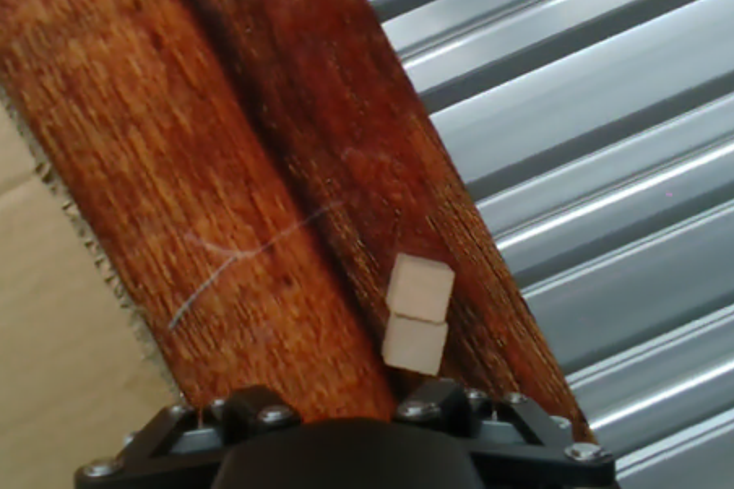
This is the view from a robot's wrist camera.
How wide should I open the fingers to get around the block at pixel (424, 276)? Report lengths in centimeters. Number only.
2.2
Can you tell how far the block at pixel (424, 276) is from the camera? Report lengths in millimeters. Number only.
266
